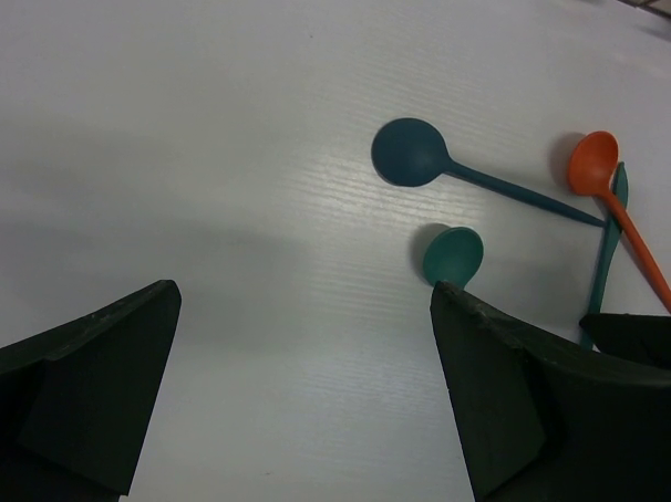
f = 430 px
- Assuming camera axes x right, y down, z forward, what's the position vector of the blue handle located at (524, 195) with respect to the gripper fingertips, in cm?
= (14.1, -4.8, 13.5)
